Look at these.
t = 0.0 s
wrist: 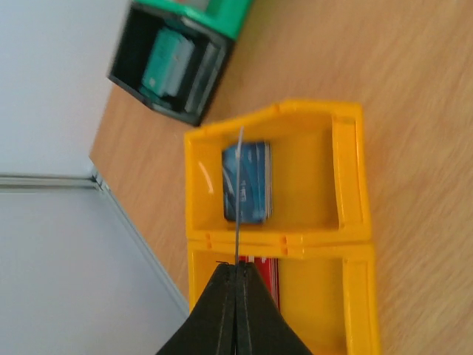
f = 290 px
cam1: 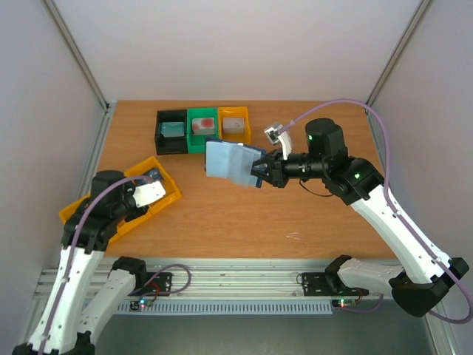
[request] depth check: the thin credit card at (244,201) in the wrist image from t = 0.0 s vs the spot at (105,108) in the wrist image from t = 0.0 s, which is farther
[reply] The spot at (105,108) in the wrist image from t = 0.0 s.
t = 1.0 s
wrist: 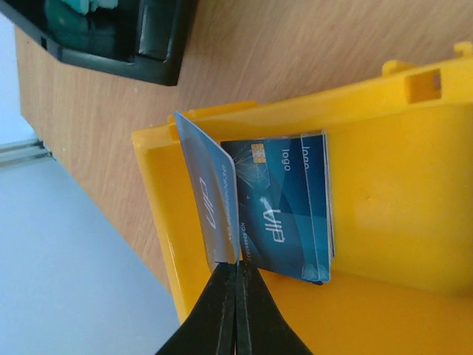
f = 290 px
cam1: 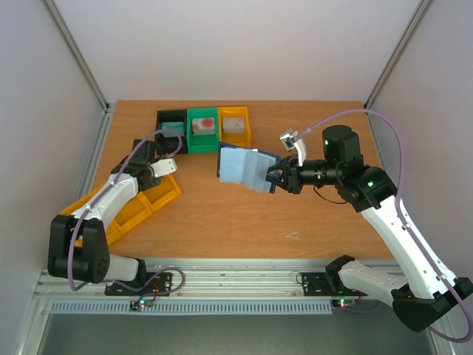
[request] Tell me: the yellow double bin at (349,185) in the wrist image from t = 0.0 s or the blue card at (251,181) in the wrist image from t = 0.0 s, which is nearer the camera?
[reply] The yellow double bin.
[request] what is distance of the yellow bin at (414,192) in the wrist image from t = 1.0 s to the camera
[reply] 14.1 centimetres.
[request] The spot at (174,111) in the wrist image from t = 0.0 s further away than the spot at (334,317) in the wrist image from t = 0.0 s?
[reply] Yes.
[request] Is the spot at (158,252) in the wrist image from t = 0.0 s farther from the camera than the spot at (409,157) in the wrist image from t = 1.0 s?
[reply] Yes.
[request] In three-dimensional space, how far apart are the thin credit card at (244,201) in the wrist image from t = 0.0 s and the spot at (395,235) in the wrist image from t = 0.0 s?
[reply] 15.1 centimetres.
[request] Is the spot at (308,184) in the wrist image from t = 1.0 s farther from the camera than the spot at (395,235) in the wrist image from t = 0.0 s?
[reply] No.
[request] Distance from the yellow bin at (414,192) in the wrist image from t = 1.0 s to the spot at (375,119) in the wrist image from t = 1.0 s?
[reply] 4.0 centimetres.
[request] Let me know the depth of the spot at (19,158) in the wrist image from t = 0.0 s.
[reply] 56.8 centimetres.
